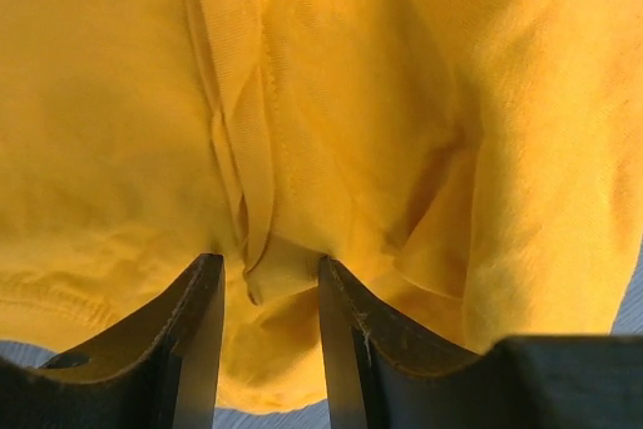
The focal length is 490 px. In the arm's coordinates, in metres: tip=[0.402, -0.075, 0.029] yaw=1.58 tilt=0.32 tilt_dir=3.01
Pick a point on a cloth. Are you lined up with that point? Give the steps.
Cloth: at (423, 93)
Spot straight below the gripper: (268, 253)
Error right in the picture ≈ 0.040 m
Error up in the picture ≈ 0.053 m
Picture right, in the arm's axes = (cos(yaw), sin(yaw)) = (cos(1.58), sin(1.58)) = (-0.009, 1.000)
Picture up, in the arm's axes = (-sin(yaw), cos(yaw)) = (-1.000, -0.009)
Move = error right × picture right + error up × picture up = 0.040 × (-0.009, 1.000) + 0.053 × (-1.000, -0.009) = (-0.053, 0.040) m
New position = tip + move = (0.402, -0.075) + (-0.053, 0.040) = (0.349, -0.035) m
Distance to move = √((-0.053)² + 0.040²) = 0.066 m
Lined up (within 0.02 m)? 0.066 ≥ 0.02, so no
